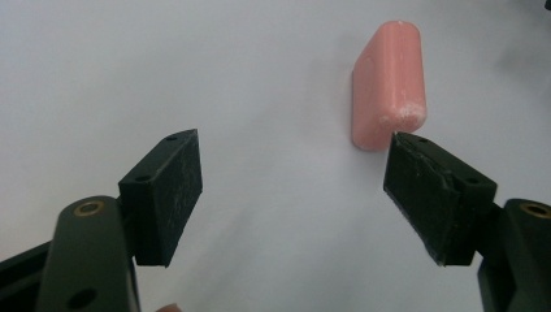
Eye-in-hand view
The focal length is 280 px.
Give a pixel on a pink block, and its distance along the optical axis in m.
(389, 83), 0.171 m
between point (532, 142) and point (241, 164) which is further from camera
Point (532, 142).
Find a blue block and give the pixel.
Blue block not found.
